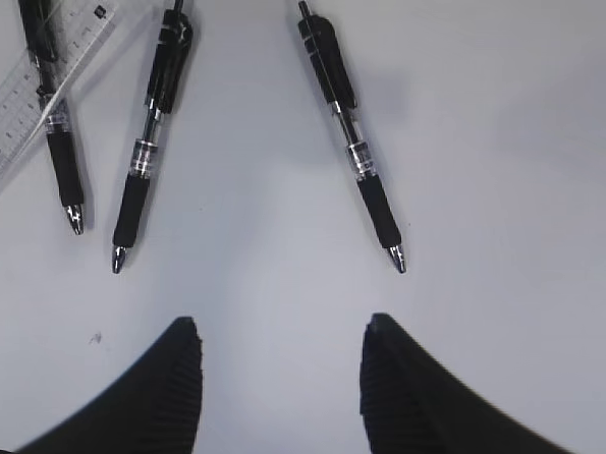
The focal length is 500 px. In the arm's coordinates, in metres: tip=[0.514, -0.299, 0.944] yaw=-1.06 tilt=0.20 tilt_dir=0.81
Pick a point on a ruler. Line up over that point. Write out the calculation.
Ruler: pixel (11, 117)
Going straight down, the gripper lands at: (288, 207)
Offset right in the picture: about -0.144 m
Offset up in the picture: about 0.046 m
Picture right, in the arm's axes = (cos(yaw), sin(yaw)) = (cos(-1.06), sin(-1.06)) = (0.489, -0.872)
Picture up, in the arm's axes = (-sin(yaw), cos(yaw)) = (0.872, 0.489)
Move = offset right * picture right + offset up * picture up = -0.144 * (0.489, -0.872) + 0.046 * (0.872, 0.489) = (-0.030, 0.148) m
New position = tip + move = (0.514, -0.299) + (-0.030, 0.148) = (0.484, -0.151) m
Length of the move = sqrt((-0.030)^2 + 0.148^2) = 0.151 m
Lined up to begin with (within 0.02 m)? 0.151 >= 0.02, so no
